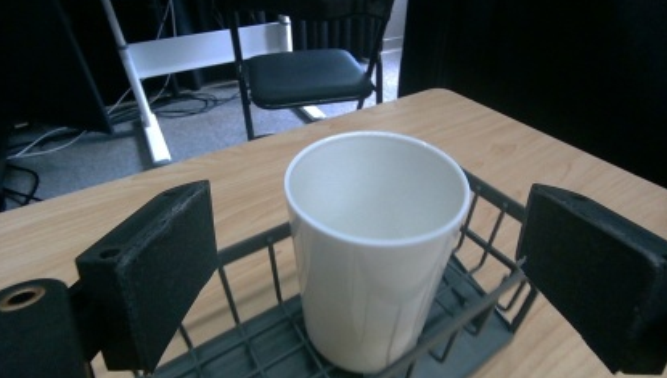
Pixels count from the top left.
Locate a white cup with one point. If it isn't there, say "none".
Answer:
(375, 243)
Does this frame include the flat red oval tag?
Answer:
no
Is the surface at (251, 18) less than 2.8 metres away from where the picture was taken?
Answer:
yes
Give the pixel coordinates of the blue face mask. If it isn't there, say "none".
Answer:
none
